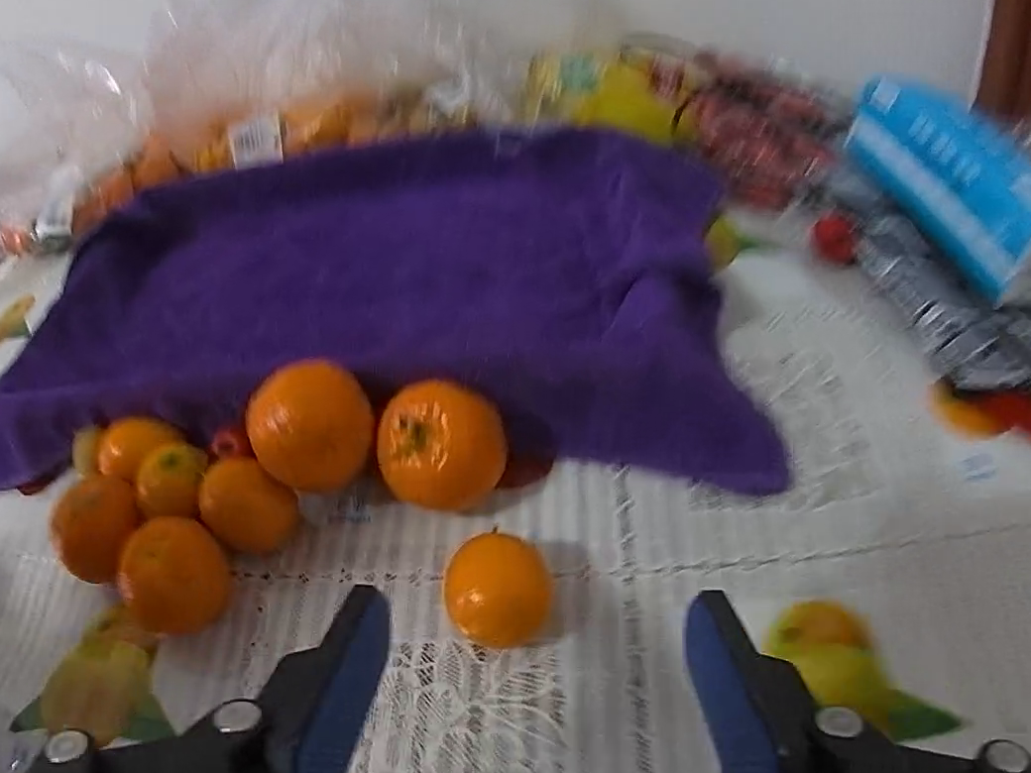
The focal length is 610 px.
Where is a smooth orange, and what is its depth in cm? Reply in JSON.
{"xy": [443, 444], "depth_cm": 18.5}
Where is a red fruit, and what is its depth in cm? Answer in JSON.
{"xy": [834, 238], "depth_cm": 28.4}
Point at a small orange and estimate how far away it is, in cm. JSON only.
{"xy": [173, 578], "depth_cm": 16.5}
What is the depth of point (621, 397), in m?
0.204
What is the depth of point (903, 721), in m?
0.147
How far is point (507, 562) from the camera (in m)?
0.167
